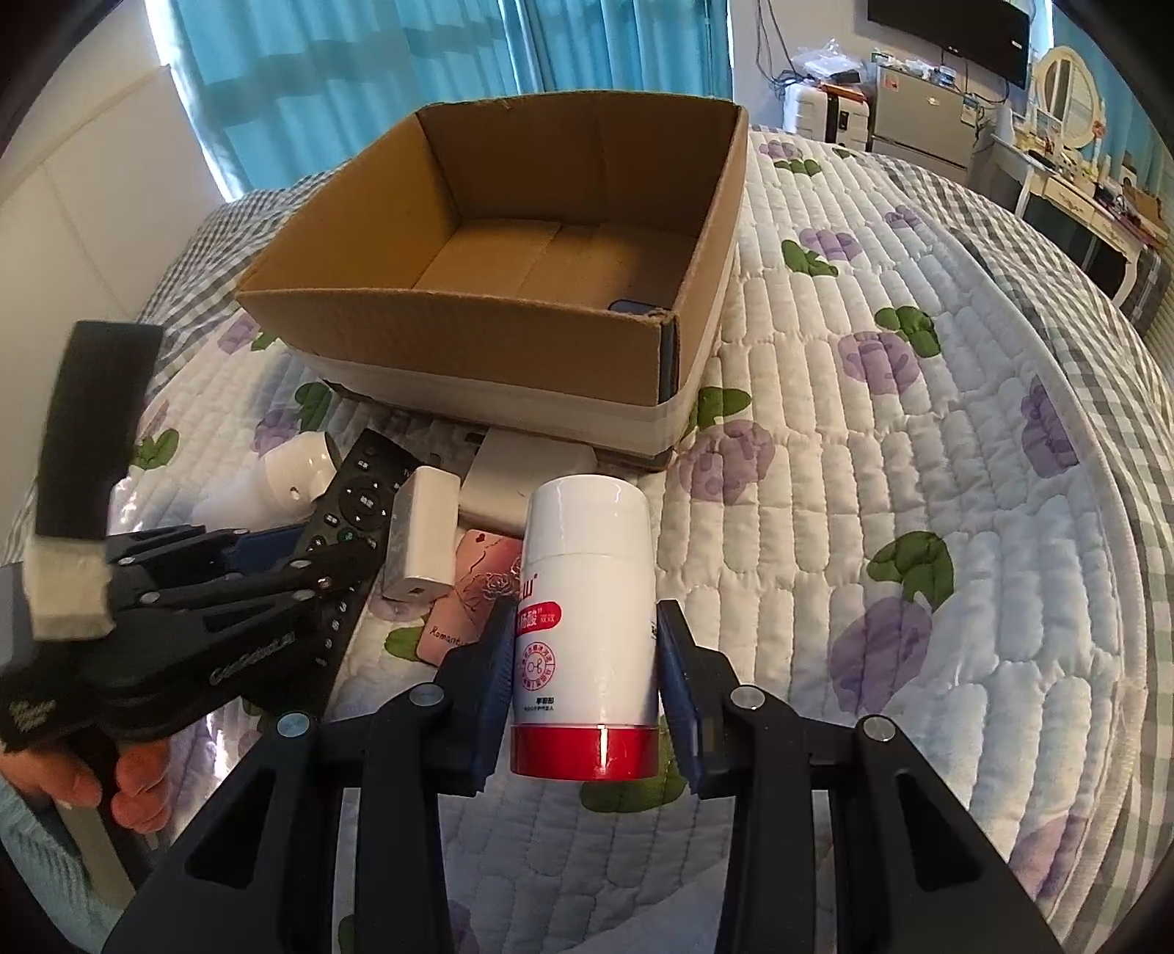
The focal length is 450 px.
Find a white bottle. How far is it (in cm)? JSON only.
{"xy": [588, 623], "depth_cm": 9.6}
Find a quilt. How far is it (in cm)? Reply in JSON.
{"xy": [917, 477], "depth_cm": 14.5}
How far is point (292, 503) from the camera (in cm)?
19.8
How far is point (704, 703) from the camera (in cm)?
7.5
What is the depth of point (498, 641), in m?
0.094
